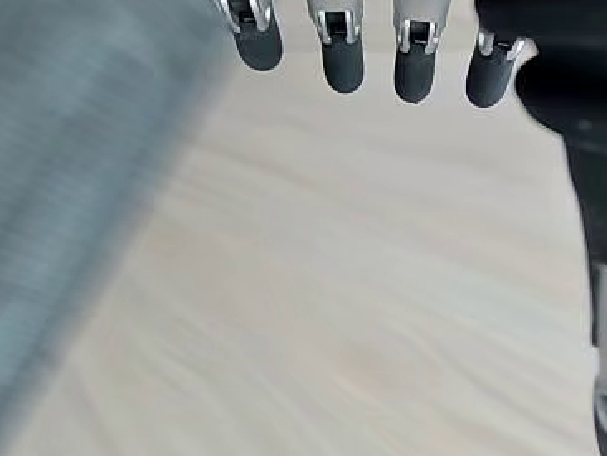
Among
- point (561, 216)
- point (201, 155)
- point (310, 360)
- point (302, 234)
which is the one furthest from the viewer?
point (201, 155)

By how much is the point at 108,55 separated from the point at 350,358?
1.528 ft

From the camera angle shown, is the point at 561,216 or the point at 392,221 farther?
the point at 392,221

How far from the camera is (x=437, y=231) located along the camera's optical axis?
13.15 inches

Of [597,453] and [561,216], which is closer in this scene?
[597,453]

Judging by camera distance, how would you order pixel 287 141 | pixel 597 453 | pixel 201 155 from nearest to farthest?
1. pixel 597 453
2. pixel 287 141
3. pixel 201 155

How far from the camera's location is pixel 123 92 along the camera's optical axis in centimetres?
63.8

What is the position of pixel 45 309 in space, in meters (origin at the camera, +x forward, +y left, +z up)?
(0.657, 0.295, -0.093)

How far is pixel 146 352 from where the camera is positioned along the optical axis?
506 mm

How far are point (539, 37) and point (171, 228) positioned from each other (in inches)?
21.88

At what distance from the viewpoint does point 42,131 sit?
23.82 inches

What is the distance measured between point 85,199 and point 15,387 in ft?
0.76

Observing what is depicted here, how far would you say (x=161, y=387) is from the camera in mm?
464

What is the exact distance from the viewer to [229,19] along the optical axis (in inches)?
5.86

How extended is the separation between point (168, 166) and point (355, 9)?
540mm

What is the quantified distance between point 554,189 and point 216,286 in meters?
0.30

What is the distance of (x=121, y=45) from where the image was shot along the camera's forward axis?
0.62 metres

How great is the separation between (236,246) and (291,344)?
0.437 feet

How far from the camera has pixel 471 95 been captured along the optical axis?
0.17m

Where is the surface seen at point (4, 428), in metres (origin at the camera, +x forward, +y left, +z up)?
(0.648, 0.332, -0.226)

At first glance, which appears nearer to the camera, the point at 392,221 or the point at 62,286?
the point at 392,221

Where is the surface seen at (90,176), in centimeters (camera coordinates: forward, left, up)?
(64.5, 24.3, 6.1)

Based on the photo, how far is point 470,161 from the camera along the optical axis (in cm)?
33.8
